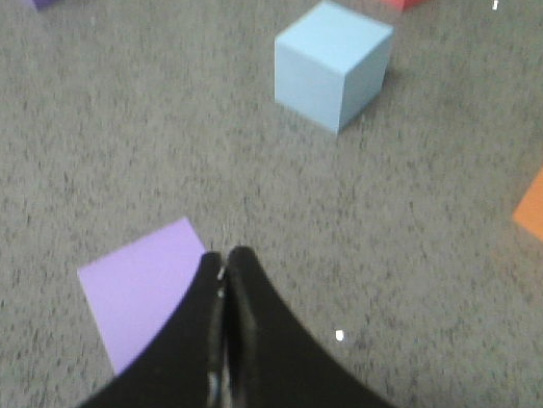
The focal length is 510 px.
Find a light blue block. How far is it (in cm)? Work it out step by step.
Location: (332, 54)
Endpoints: (306, 117), (350, 10)
Span in pixels = sqrt((350 - 306)**2 + (117 - 10)**2) = 116 px
Physical span ~ 8.3 cm
Distance = focal length * physical span / span in pixels = 510 * 8.3 / 116 = 36.5 cm
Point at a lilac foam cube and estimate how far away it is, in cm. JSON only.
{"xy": [136, 285], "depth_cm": 24.9}
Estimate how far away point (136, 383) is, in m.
0.068
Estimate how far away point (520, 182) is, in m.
0.341
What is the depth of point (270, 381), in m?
0.068
